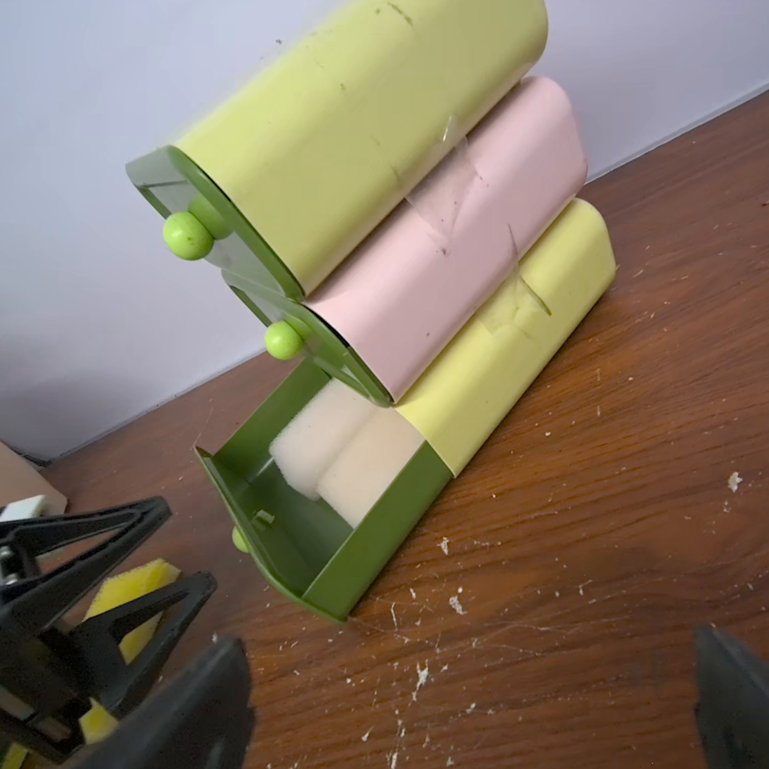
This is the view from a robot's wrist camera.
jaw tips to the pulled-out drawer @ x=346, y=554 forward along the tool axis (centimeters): 14.2
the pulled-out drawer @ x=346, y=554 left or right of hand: left
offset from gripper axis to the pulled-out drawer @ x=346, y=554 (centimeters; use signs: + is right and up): [-6.3, -11.4]
